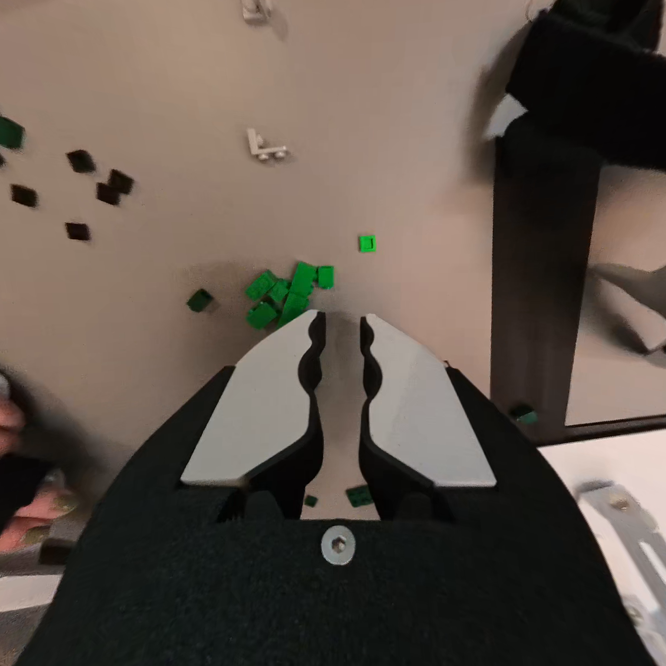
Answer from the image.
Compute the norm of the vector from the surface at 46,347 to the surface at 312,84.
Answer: ~21.3 cm
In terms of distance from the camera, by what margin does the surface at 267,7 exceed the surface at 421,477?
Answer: ~5.9 cm
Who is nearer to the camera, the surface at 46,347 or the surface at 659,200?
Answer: the surface at 659,200
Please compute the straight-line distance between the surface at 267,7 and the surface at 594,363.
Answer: ~23.9 cm
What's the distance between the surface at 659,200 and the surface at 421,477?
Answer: ~18.4 cm
